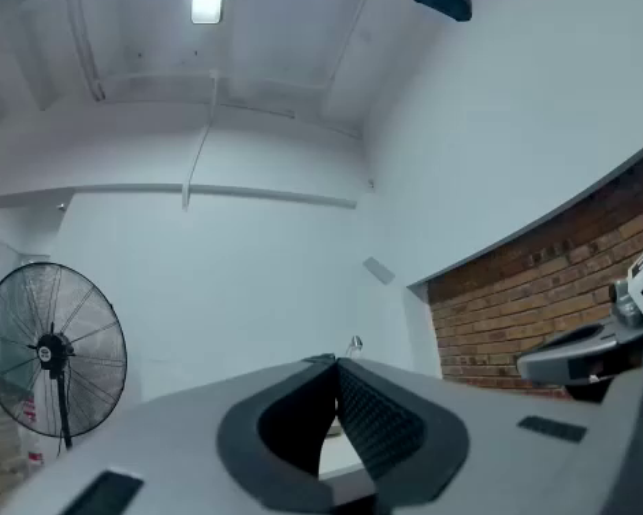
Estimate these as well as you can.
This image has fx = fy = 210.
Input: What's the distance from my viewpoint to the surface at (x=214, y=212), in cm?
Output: 124.7 centimetres
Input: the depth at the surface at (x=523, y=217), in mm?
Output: 578 millimetres
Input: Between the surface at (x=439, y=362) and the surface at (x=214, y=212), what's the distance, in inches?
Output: 66.4 inches
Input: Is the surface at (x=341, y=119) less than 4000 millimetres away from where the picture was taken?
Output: yes
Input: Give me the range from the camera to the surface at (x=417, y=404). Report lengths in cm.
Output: 5.8 centimetres
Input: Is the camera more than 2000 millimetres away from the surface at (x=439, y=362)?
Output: no
